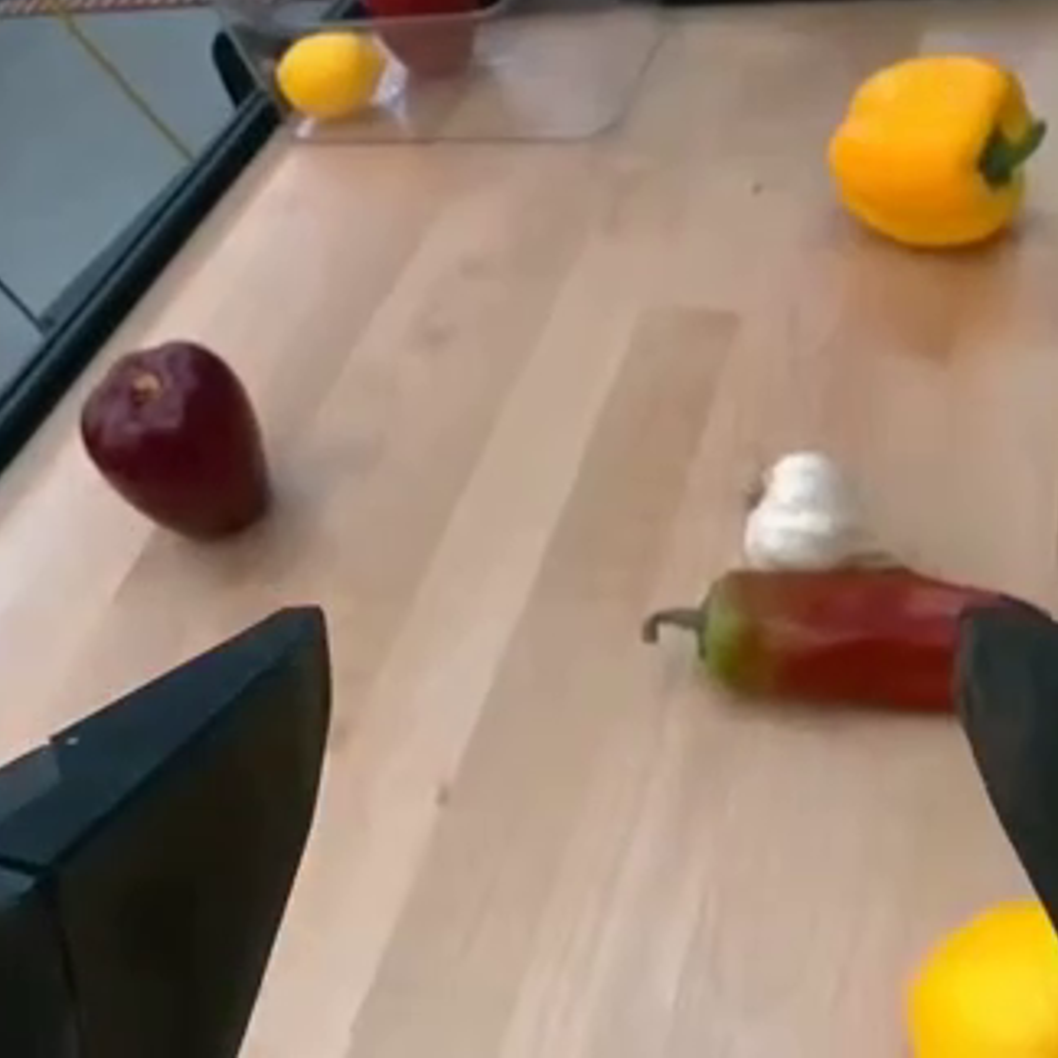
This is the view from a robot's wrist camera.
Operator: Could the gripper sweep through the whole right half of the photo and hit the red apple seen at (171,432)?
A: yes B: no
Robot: B
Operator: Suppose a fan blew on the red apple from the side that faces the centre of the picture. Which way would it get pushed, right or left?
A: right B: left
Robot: B
